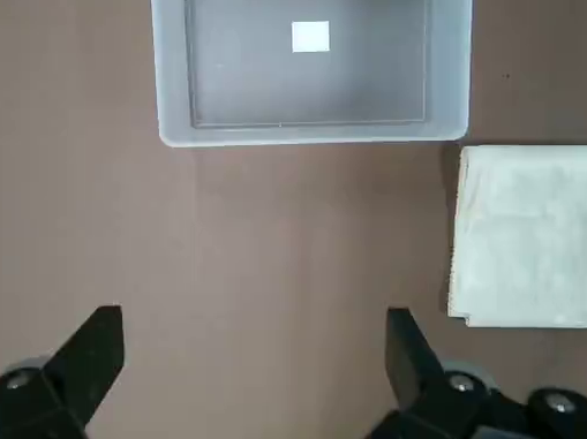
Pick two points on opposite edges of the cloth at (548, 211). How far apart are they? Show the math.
Actual size ≈ 23.8 cm
Opposite edges: (548, 146), (548, 326)
Apparent size = 326 - 146 = 180 px
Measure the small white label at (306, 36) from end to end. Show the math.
Actual size ≈ 4.6 cm
Opposite edges: (291, 37), (328, 36)
Apparent size = √((328 - 291)² + (37 - 36)²) = 37 px
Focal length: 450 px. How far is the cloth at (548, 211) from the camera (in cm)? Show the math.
Distance = focal length × actual size / apparent size = 450 × 23.8 / 180 = 59.5 cm
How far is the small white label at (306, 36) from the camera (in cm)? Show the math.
Distance = focal length × actual size / apparent size = 450 × 4.6 / 37 = 55.9 cm
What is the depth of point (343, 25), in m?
0.550
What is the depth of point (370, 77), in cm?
55.9
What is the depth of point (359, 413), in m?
0.621
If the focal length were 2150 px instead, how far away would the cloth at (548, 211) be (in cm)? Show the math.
Distance = focal length × actual size / apparent size = 2150 × 23.8 / 180 = 284.3 cm
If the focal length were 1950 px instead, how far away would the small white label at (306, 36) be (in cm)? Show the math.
Distance = focal length × actual size / apparent size = 1950 × 4.6 / 37 = 242.4 cm
